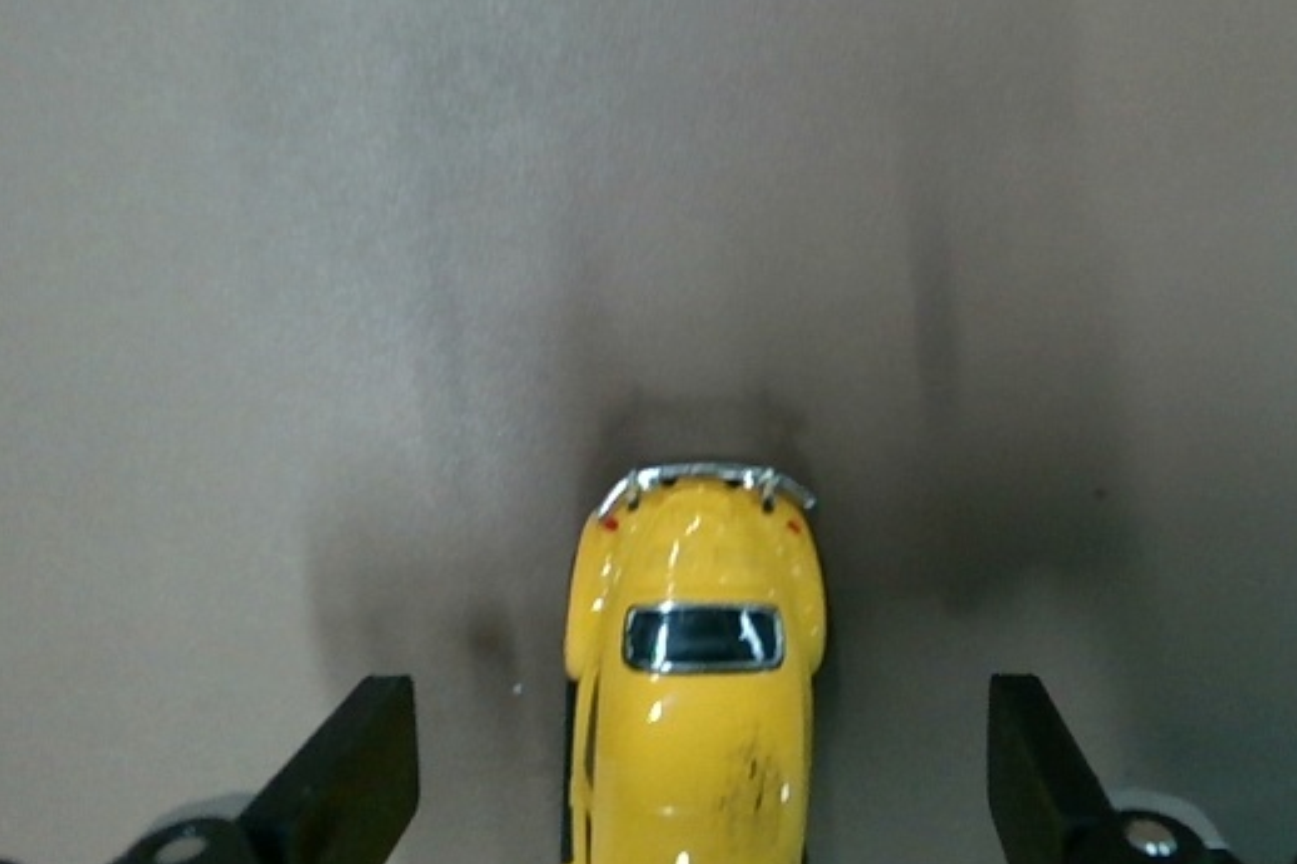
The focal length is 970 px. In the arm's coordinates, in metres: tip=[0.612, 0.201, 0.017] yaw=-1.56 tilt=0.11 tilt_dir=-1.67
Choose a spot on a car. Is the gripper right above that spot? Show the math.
Car: pixel (689, 689)
Going straight down, the gripper lands at: (705, 693)
Offset right in the picture ~ -0.003 m
Offset up in the picture ~ 0.009 m
Picture right, in the arm's axes = (cos(yaw), sin(yaw)) = (cos(-1.56), sin(-1.56)) = (0.011, -1.000)
Picture up, in the arm's axes = (-sin(yaw), cos(yaw)) = (1.000, 0.011)
Move = offset right * picture right + offset up * picture up = -0.003 * (0.011, -1.000) + 0.009 * (1.000, 0.011) = (0.009, 0.003) m
Goal = tip + move = (0.612, 0.201) + (0.009, 0.003) = (0.621, 0.204) m
Distance to move = sqrt(0.009**2 + 0.003**2) = 0.009 m
Lined up (within 0.02 m)? 0.009 < 0.02, so yes
